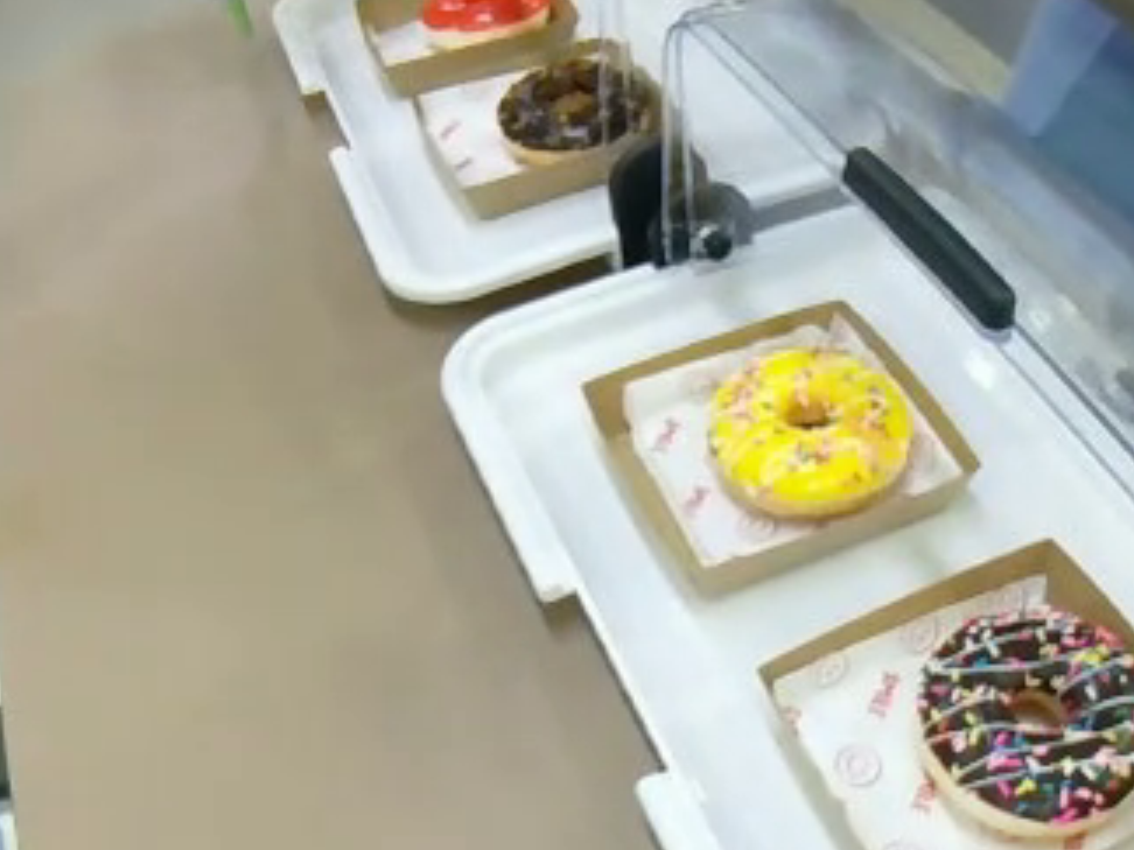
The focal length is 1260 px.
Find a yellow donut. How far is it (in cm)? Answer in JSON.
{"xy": [806, 428], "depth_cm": 56.6}
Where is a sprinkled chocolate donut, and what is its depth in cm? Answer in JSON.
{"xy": [1041, 715], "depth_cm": 45.9}
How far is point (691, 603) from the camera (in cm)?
53.9
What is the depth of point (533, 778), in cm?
49.9
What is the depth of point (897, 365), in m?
0.585
